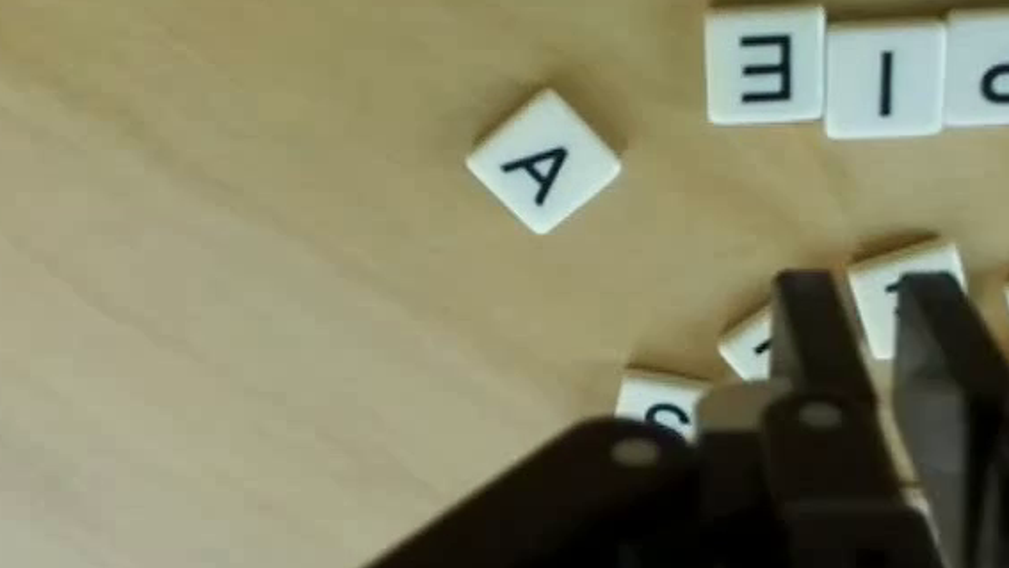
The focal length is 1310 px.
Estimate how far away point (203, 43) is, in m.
0.209
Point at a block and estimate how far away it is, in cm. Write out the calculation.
Position in the image: (545, 162)
Edges: (504, 121), (584, 204)
Size in the image = sqrt((584 - 504)**2 + (204 - 121)**2) = 115 px
Physical size ~ 1.9 cm
Depth = focal length * physical size / size in the image = 1310 * 1.9 / 115 = 21.6 cm
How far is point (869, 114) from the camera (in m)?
0.208
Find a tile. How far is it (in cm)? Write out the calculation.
Position in the image: (1004, 43)
Edges: (1007, 8), (1007, 123)
Size in the image = 123 - 8 = 115 px
Physical size ~ 1.9 cm
Depth = focal length * physical size / size in the image = 1310 * 1.9 / 115 = 21.6 cm
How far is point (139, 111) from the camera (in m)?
0.215
